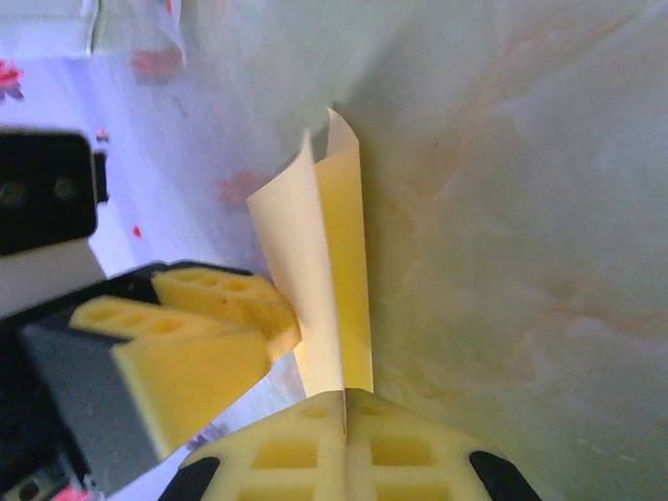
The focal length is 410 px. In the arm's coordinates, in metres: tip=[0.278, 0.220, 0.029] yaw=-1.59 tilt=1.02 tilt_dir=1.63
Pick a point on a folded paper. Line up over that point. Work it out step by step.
Folded paper: pixel (334, 292)
Going straight down, the gripper lands at: (404, 378)
Offset right in the image ~ -0.022 m
Offset up in the image ~ 0.016 m
Image right, in the arm's axes = (cos(yaw), sin(yaw)) = (cos(-1.59), sin(-1.59)) = (-0.019, -1.000)
Image up, in the arm's axes = (-sin(yaw), cos(yaw)) = (1.000, -0.019)
Move = offset right * image right + offset up * image up = -0.022 * (-0.019, -1.000) + 0.016 * (1.000, -0.019) = (0.016, 0.022) m
New position = tip + move = (0.278, 0.220) + (0.016, 0.022) = (0.294, 0.242) m
Length of the move = sqrt(0.016**2 + 0.022**2) = 0.027 m
Lined up to begin with (within 0.02 m)? 0.027 >= 0.02, so no
